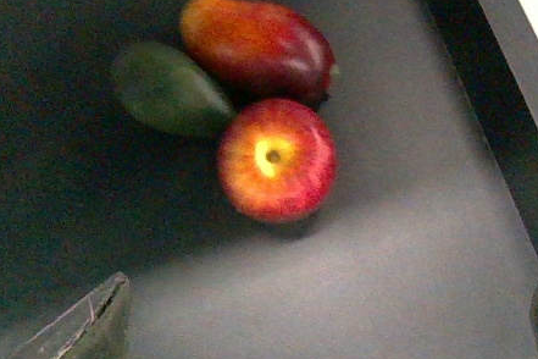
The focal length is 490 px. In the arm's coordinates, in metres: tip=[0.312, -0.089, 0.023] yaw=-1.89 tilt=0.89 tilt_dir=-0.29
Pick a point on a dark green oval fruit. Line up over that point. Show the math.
Dark green oval fruit: pixel (166, 93)
Where the gripper would land: (309, 348)
Offset right in the image: about -0.096 m
Offset up in the image: about 0.156 m
Image right, in the arm's axes = (cos(yaw), sin(yaw)) = (cos(-1.89), sin(-1.89)) = (-0.314, -0.949)
Image up, in the arm's axes = (-sin(yaw), cos(yaw)) = (0.949, -0.314)
Move = offset right * image right + offset up * image up = -0.096 * (-0.314, -0.949) + 0.156 * (0.949, -0.314) = (0.178, 0.042) m
Goal = tip + move = (0.312, -0.089) + (0.178, 0.042) = (0.490, -0.047) m
Length of the move = sqrt(0.178^2 + 0.042^2) = 0.183 m
Lined up already (within 0.02 m)? 0.183 >= 0.02, so no
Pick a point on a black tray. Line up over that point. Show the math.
Black tray: pixel (278, 343)
Where the gripper would land: (309, 348)
Offset right in the image: about -0.021 m
Offset up in the image: about 0.003 m
Image right, in the arm's axes = (cos(yaw), sin(yaw)) = (cos(-1.89), sin(-1.89)) = (-0.314, -0.949)
Image up, in the arm's axes = (-sin(yaw), cos(yaw)) = (0.949, -0.314)
Move = offset right * image right + offset up * image up = -0.021 * (-0.314, -0.949) + 0.003 * (0.949, -0.314) = (0.009, 0.019) m
Goal = tip + move = (0.312, -0.089) + (0.009, 0.019) = (0.321, -0.070) m
Length of the move = sqrt(0.009^2 + 0.019^2) = 0.021 m
Lined up already (within 0.02 m)? 0.021 >= 0.02, so no
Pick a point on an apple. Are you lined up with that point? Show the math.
Apple: pixel (275, 154)
Where the gripper would land: (309, 348)
Offset right in the image: about -0.022 m
Offset up in the image: about 0.108 m
Image right, in the arm's axes = (cos(yaw), sin(yaw)) = (cos(-1.89), sin(-1.89)) = (-0.314, -0.949)
Image up, in the arm's axes = (-sin(yaw), cos(yaw)) = (0.949, -0.314)
Move = offset right * image right + offset up * image up = -0.022 * (-0.314, -0.949) + 0.108 * (0.949, -0.314) = (0.109, -0.013) m
Goal = tip + move = (0.312, -0.089) + (0.109, -0.013) = (0.421, -0.102) m
Length of the move = sqrt(0.109^2 + (-0.013)^2) = 0.110 m
Lined up (within 0.02 m)? 0.110 >= 0.02, so no
